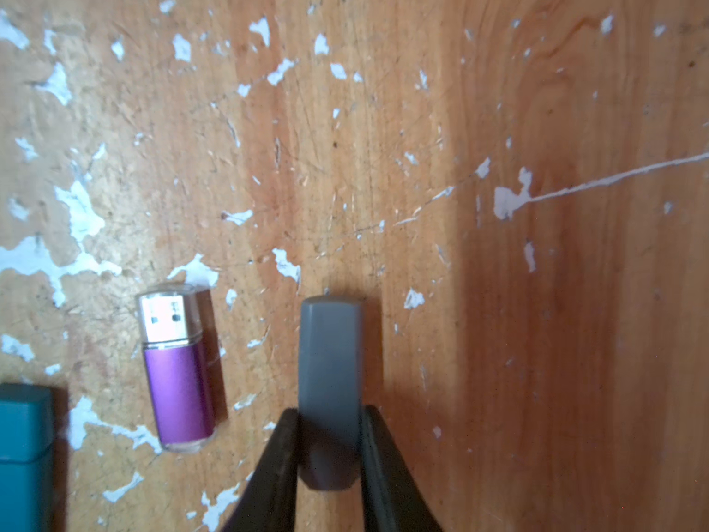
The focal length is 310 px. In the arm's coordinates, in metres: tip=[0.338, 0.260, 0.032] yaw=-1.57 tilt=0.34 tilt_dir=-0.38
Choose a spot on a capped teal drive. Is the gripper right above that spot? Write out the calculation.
Capped teal drive: at (15, 452)
Spot straight below the gripper: (333, 427)
Gap right in the image ≈ -0.099 m
Gap up in the image ≈ -0.009 m
Image right, in the arm's axes = (cos(yaw), sin(yaw)) = (cos(-1.57), sin(-1.57)) = (0.001, -1.000)
Image up, in the arm's axes = (-sin(yaw), cos(yaw)) = (1.000, 0.001)
Move = gap right × image right + gap up × image up = -0.099 × (0.001, -1.000) + (-0.009) × (1.000, 0.001) = (-0.009, 0.099) m
New position = tip + move = (0.338, 0.260) + (-0.009, 0.099) = (0.329, 0.359) m
Length of the move = √((-0.009)² + 0.099²) = 0.099 m
Lined up (within 0.02 m)? 0.099 ≥ 0.02, so no
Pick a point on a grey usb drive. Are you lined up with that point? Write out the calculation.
Grey usb drive: at (331, 361)
Spot straight below the gripper: (333, 427)
Gap right in the image ≈ -0.001 m
Gap up in the image ≈ 0.020 m
Image right, in the arm's axes = (cos(yaw), sin(yaw)) = (cos(-1.57), sin(-1.57)) = (0.001, -1.000)
Image up, in the arm's axes = (-sin(yaw), cos(yaw)) = (1.000, 0.001)
Move = gap right × image right + gap up × image up = -0.001 × (0.001, -1.000) + 0.020 × (1.000, 0.001) = (0.020, 0.001) m
New position = tip + move = (0.338, 0.260) + (0.020, 0.001) = (0.358, 0.261) m
Length of the move = √(0.020² + 0.001²) = 0.02002 m
Lined up (within 0.02 m)? 0.02002 ≥ 0.02, so no
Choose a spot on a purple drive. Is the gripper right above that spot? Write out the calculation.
Purple drive: at (179, 390)
Spot straight below the gripper: (333, 427)
Gap right in the image ≈ -0.049 m
Gap up in the image ≈ 0.007 m
Image right, in the arm's axes = (cos(yaw), sin(yaw)) = (cos(-1.57), sin(-1.57)) = (0.001, -1.000)
Image up, in the arm's axes = (-sin(yaw), cos(yaw)) = (1.000, 0.001)
Move = gap right × image right + gap up × image up = -0.049 × (0.001, -1.000) + 0.007 × (1.000, 0.001) = (0.007, 0.049) m
New position = tip + move = (0.338, 0.260) + (0.007, 0.049) = (0.345, 0.309) m
Length of the move = √(0.007² + 0.049²) = 0.049 m
Lined up (within 0.02 m)? 0.049 ≥ 0.02, so no
